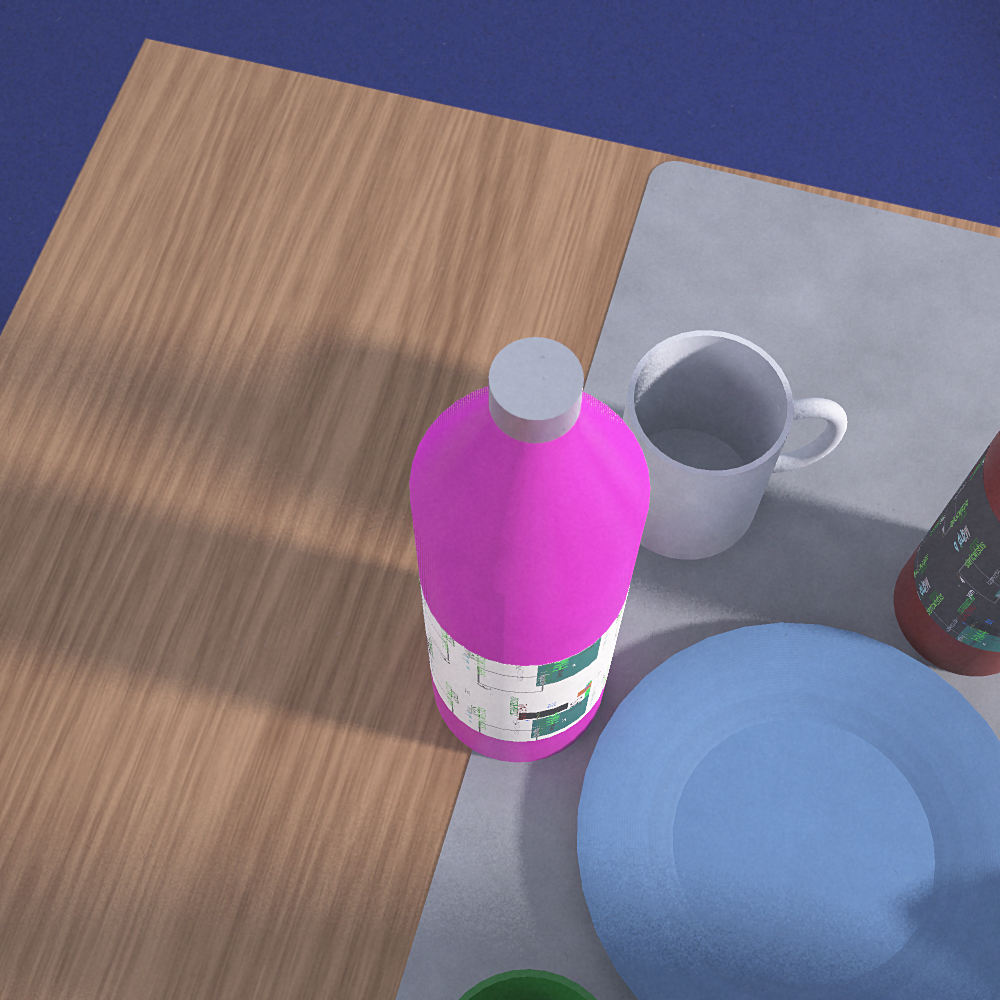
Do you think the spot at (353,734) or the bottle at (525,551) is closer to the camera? The bottle at (525,551).
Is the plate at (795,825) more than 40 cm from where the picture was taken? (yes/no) Yes.
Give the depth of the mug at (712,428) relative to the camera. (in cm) Roughly 78 cm.
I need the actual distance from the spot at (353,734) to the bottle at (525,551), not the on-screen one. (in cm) Roughly 26 cm.
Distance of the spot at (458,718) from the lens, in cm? Roughly 68 cm.
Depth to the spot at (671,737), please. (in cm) Roughly 71 cm.
